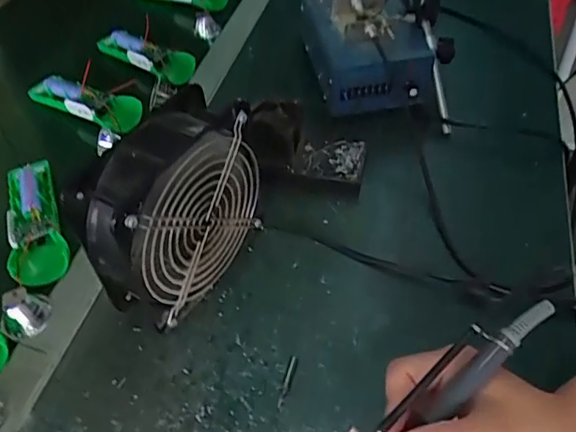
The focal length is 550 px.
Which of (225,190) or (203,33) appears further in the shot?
(203,33)

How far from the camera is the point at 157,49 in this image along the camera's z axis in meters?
0.56

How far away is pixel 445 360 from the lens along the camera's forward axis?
1.005ft

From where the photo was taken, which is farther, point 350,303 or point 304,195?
point 304,195

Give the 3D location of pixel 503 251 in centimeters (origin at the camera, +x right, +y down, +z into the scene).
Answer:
(25.3, 4.1, 64.6)

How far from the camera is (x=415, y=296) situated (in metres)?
0.45

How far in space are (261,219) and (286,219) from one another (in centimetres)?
2.2

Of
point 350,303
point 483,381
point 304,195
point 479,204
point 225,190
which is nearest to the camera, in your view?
point 483,381

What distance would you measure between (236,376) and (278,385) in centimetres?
3.2

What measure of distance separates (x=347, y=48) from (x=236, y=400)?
0.29 metres

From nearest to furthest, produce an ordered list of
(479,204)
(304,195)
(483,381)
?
(483,381) → (304,195) → (479,204)

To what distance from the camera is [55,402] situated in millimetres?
396

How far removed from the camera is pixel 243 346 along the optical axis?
16.69 inches

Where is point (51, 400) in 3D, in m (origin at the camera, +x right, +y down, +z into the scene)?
(-0.171, 0.133, 0.397)

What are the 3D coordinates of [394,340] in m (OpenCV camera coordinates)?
(0.083, 0.097, 0.431)

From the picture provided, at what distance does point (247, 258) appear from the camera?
46.8 centimetres

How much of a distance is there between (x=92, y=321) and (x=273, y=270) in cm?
15.0

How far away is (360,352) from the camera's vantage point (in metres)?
0.42

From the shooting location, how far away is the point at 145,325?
42.8 centimetres

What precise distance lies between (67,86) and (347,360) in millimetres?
375

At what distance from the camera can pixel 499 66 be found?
61.7cm

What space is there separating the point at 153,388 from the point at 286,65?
0.33 metres

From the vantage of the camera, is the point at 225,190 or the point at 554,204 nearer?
the point at 225,190
